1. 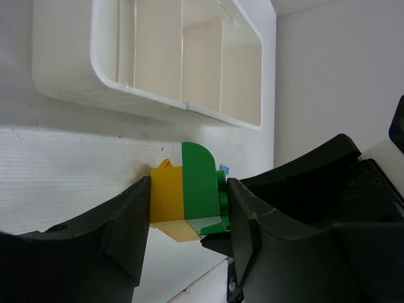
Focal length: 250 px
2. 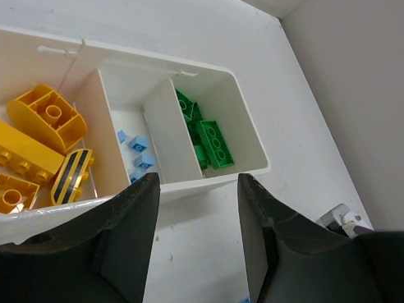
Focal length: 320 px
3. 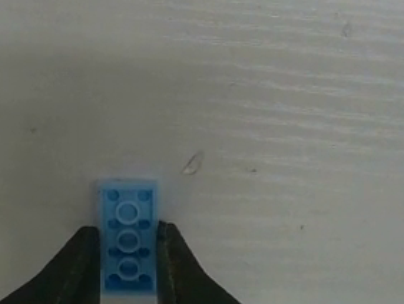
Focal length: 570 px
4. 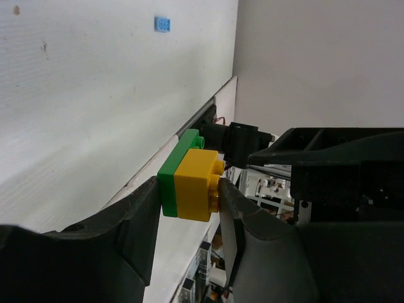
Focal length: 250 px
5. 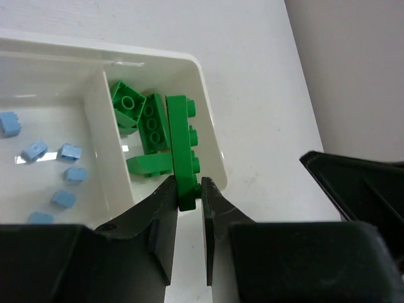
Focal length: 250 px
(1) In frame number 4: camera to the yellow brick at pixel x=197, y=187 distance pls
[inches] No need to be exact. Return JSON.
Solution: {"result_in": 5}
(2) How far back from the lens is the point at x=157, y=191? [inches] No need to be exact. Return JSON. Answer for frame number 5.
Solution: {"result_in": 5}
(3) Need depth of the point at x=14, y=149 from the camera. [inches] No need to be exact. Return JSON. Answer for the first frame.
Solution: {"result_in": 7}
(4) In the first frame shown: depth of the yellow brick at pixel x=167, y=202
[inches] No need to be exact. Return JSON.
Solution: {"result_in": 5}
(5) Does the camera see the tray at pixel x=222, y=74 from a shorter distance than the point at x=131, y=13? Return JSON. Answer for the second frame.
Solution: {"result": true}
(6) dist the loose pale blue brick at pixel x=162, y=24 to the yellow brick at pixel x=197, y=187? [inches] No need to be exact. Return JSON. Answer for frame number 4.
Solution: {"result_in": 11}
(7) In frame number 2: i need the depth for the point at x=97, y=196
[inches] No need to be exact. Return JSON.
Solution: {"result_in": 13}
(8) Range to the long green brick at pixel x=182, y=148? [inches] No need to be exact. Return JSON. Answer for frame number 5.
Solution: {"result_in": 5}
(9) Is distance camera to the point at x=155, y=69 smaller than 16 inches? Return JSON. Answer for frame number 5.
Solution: {"result": true}
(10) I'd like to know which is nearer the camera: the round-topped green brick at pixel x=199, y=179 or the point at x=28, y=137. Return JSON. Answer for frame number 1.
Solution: {"result": "round-topped green brick at pixel x=199, y=179"}
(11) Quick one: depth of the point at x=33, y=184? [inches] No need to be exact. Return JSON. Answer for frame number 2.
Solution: {"result_in": 11}
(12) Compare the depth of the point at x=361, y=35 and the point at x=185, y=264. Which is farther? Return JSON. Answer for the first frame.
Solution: {"result": "point at x=361, y=35"}
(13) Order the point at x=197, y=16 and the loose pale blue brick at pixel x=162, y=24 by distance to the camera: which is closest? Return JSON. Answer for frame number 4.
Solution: {"result": "loose pale blue brick at pixel x=162, y=24"}
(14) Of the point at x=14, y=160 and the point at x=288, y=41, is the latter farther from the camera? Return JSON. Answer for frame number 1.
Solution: {"result": true}
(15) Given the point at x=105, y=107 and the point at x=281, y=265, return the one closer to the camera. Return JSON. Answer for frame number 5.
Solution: {"result": "point at x=281, y=265"}
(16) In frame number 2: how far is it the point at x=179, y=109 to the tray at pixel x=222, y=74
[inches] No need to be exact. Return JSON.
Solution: {"result_in": 3}
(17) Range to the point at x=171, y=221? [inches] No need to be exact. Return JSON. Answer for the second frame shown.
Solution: {"result_in": 15}
